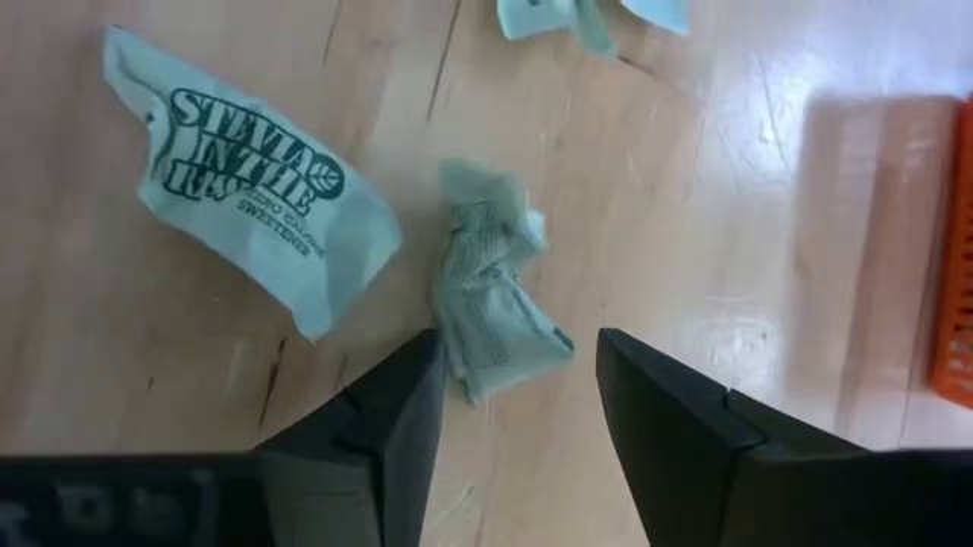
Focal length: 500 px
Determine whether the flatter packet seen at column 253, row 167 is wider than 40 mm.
no
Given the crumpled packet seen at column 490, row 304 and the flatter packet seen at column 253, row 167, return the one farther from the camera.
the crumpled packet
